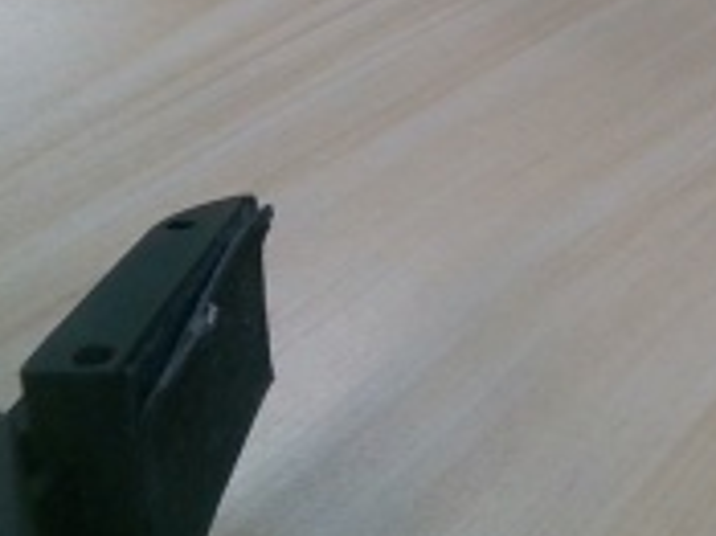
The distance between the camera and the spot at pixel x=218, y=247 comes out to 9.1 cm.
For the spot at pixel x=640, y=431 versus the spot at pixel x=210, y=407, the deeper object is the spot at pixel x=640, y=431.
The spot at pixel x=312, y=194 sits 17.6 cm from the camera.
